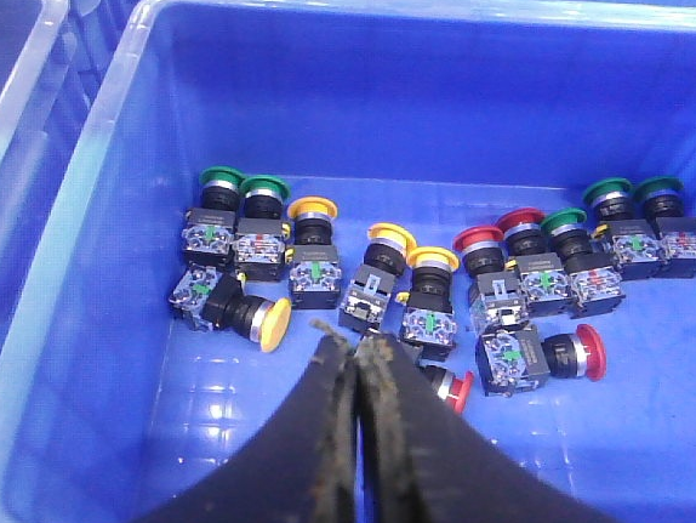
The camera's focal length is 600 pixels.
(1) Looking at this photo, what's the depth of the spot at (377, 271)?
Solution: About 16 inches.
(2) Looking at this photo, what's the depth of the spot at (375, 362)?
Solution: About 4 inches.
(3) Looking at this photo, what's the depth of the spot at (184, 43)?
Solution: About 15 inches.
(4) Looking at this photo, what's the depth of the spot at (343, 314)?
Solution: About 16 inches.
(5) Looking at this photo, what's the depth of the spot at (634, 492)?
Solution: About 15 inches.
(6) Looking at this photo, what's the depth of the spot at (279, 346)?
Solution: About 16 inches.
